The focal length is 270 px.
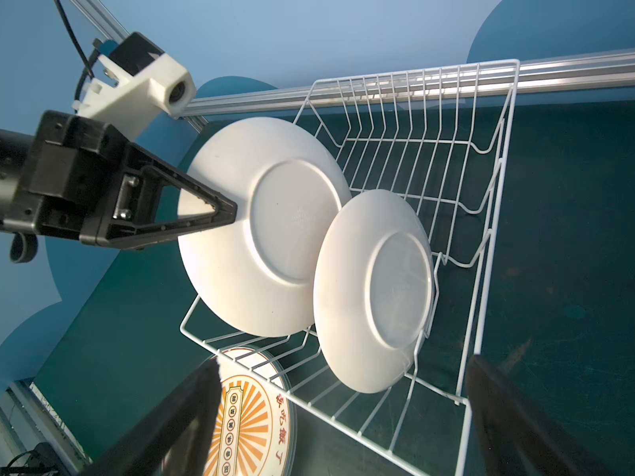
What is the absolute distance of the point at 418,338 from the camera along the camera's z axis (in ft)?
0.975

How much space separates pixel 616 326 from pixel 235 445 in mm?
472

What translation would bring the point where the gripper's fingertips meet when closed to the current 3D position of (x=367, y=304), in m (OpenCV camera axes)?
(0.039, 0.011, 0.148)

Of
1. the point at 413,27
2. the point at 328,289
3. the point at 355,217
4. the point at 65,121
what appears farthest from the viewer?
the point at 413,27

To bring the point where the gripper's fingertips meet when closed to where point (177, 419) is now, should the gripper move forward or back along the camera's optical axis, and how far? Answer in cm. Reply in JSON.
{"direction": "back", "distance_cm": 2.2}

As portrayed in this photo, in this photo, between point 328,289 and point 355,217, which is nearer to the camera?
point 328,289

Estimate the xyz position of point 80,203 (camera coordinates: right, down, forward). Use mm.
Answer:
(-150, -21, 180)

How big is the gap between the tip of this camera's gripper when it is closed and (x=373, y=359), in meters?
0.177

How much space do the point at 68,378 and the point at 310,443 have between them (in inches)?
21.64

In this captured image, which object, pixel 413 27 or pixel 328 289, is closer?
pixel 328 289

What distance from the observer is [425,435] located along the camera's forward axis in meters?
0.301

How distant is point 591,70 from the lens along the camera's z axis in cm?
30.6

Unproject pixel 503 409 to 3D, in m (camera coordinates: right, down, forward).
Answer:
(0.051, 0.044, 0.072)

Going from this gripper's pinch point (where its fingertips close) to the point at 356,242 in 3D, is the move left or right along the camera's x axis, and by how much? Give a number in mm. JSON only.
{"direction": "right", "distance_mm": 31}

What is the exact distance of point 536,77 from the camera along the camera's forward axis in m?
0.334

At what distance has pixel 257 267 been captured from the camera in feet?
0.828

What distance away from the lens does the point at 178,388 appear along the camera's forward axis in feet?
0.269

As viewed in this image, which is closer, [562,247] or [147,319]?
[562,247]

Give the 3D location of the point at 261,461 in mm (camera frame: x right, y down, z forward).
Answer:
(-68, 261, 357)

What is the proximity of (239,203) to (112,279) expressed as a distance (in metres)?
0.622

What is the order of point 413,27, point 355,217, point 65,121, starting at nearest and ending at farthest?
point 65,121 → point 355,217 → point 413,27

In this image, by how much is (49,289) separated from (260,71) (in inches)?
26.55

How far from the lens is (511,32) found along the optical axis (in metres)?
0.342

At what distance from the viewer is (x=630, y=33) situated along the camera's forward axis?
0.938 feet

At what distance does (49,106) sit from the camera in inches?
24.17

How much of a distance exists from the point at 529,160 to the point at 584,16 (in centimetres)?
16.9

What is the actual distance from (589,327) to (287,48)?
624mm
